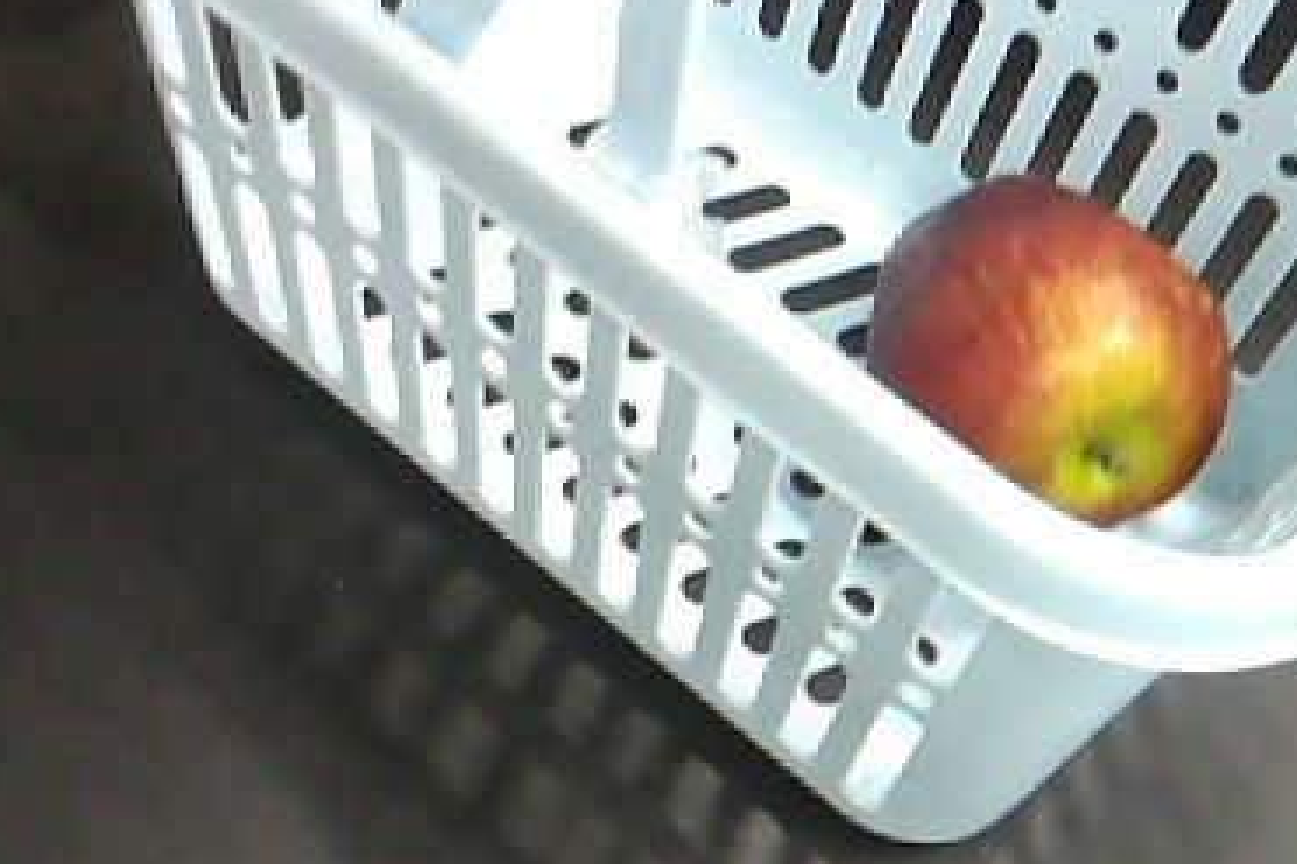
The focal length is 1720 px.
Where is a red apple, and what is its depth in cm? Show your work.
Position in the image: (1036, 323)
Edges: (908, 230), (1207, 448)
Span in the image = √((1207 − 908)² + (448 − 230)²) = 370 px
Real span ≈ 7.9 cm
Depth = focal length × real span ÷ span in the image = 1720 × 7.9 ÷ 370 = 36.7 cm
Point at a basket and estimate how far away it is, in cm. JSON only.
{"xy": [557, 155], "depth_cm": 24.3}
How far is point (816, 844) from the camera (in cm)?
36.0
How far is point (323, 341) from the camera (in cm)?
36.9
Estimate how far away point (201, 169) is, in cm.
34.7
